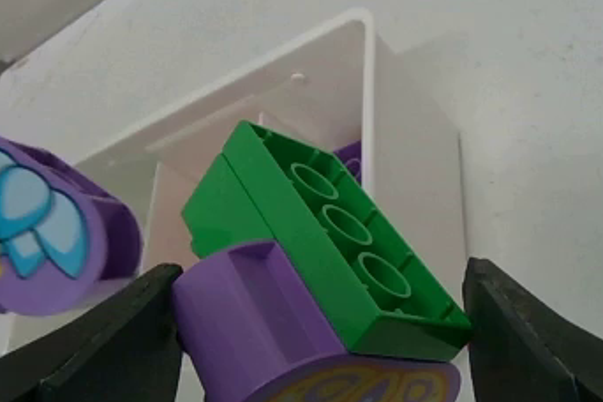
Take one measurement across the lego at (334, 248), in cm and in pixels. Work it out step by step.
Physical size ≈ 6.8 cm
Edge pixels: (210, 169), (468, 334)
Size in the image = √((468 - 210)² + (334 - 169)²) = 306 px
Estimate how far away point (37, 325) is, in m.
0.404
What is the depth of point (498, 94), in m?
0.356
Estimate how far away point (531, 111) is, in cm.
33.8
